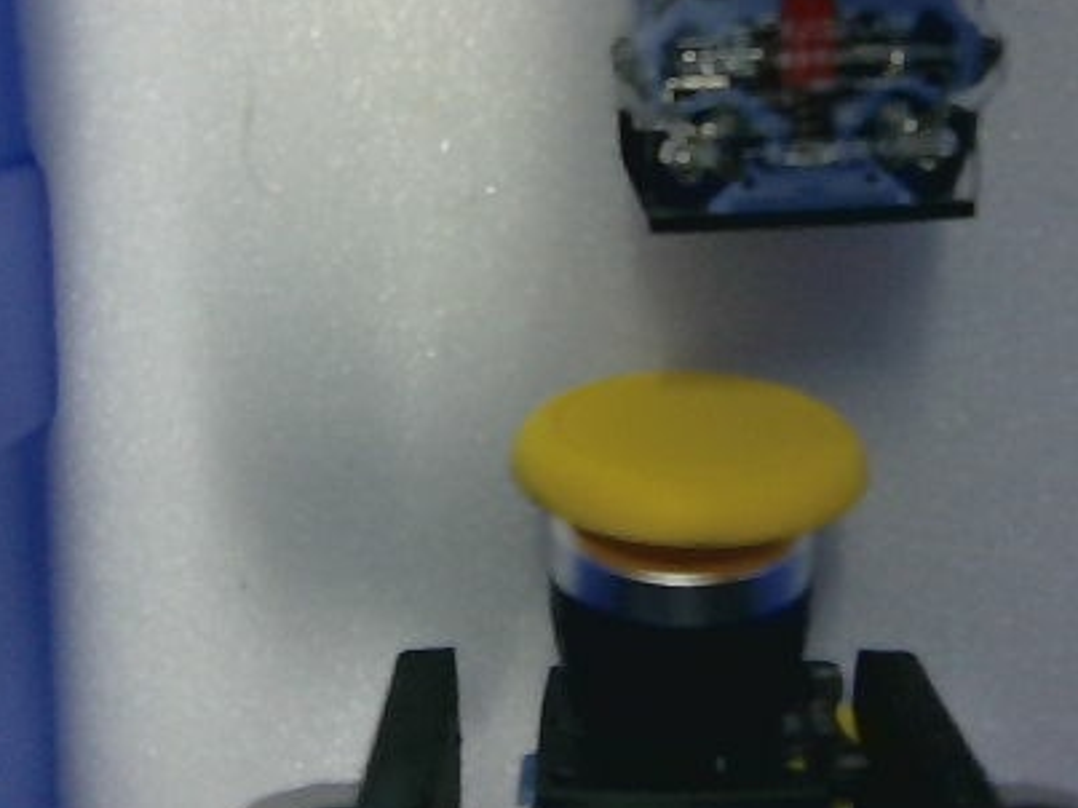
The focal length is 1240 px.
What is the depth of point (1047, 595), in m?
0.159
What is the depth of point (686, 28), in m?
0.117
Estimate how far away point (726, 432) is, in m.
0.137
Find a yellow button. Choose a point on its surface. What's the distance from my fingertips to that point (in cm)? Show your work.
Where the fingertips would meet: at (670, 717), depth ≈ 16.0 cm
Yellow button: at (678, 461), depth ≈ 13.1 cm
Forward = object depth − fingertip depth = 13.1 − 16.0 = -2.9 cm
Right of the fingertips ≈ -0.1 cm
Down from the fingertips ≈ -3.8 cm
Distance = √(forward² + right² + down²) = √((-2.9)² + (-0.1)² + (-3.8)²) = 4.8 cm
